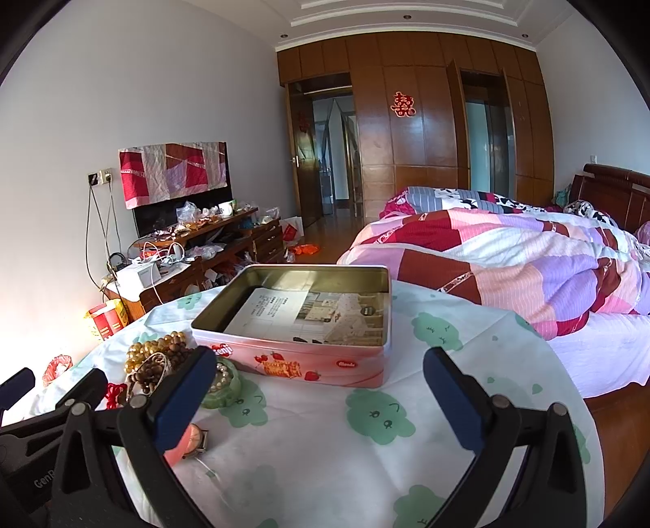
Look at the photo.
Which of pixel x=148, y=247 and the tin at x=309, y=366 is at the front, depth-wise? The tin at x=309, y=366.
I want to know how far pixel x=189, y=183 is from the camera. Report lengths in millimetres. 1419 mm.
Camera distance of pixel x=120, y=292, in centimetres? 96.1 cm.
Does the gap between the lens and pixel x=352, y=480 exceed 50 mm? Yes.
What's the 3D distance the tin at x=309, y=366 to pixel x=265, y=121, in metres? 2.878 m.
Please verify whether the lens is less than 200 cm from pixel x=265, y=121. No.
